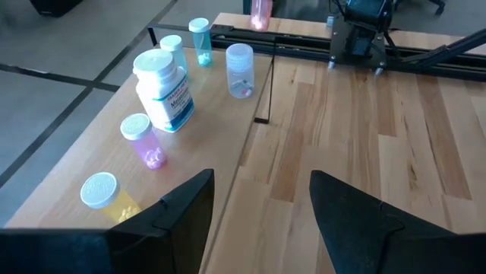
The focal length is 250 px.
### Discarding the one that sits lower in the picture, which of the yellow bottle seen at (103, 196) or the pink bottle seen at (135, 128) is kept?
a) the pink bottle
b) the yellow bottle
a

### If the image is read out row by row starting from the top, is the yellow bottle seen at (103, 196) reached before the pink bottle seen at (135, 128)?
a) no
b) yes
a

